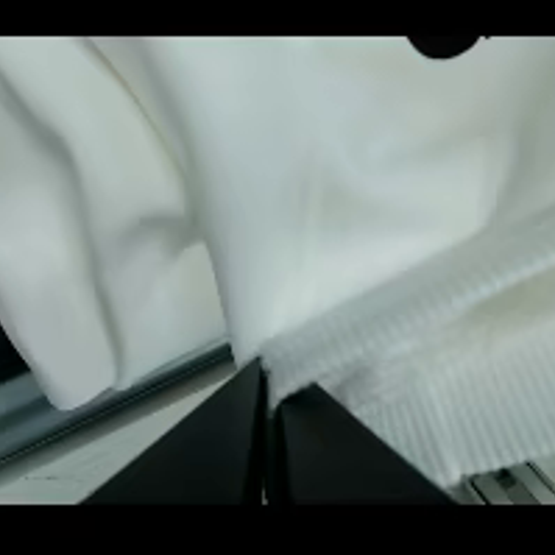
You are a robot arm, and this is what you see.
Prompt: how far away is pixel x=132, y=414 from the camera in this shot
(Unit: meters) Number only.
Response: 0.296

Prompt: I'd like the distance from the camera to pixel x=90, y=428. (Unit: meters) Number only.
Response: 0.294

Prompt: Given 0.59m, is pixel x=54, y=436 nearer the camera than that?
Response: yes

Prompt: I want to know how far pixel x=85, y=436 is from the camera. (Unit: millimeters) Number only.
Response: 295

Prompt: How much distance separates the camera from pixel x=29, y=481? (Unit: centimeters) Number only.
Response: 29.6

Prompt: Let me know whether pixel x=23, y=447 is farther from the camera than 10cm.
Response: yes

